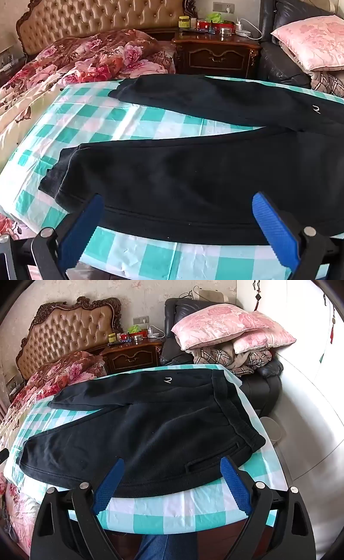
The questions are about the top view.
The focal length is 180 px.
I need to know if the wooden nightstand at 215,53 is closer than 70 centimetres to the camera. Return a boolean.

false

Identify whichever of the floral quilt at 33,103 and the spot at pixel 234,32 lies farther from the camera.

spot at pixel 234,32

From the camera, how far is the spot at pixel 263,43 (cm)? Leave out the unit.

98.5

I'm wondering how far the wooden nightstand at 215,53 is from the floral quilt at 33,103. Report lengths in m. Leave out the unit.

1.064

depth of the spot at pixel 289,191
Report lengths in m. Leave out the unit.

0.273

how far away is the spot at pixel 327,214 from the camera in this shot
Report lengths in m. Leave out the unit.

0.220

